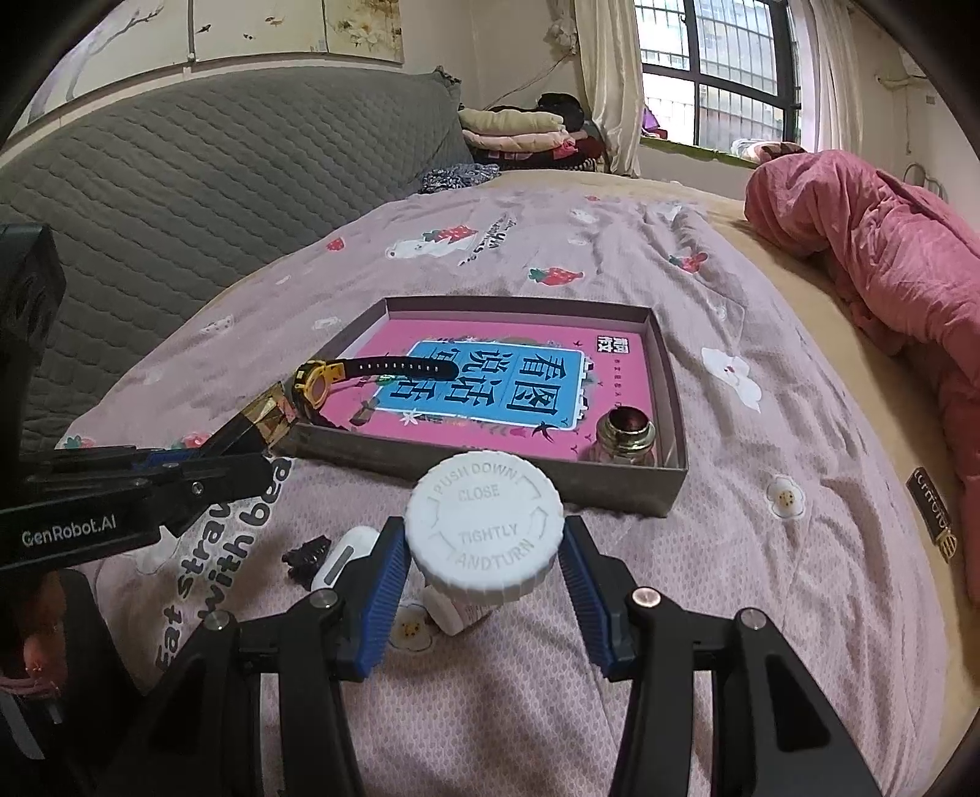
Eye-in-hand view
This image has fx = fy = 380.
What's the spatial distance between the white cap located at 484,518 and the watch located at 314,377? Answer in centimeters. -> 23.3
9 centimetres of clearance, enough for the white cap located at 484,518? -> Yes
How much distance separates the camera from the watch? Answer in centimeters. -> 28.2
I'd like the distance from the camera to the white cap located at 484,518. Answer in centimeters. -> 10.9
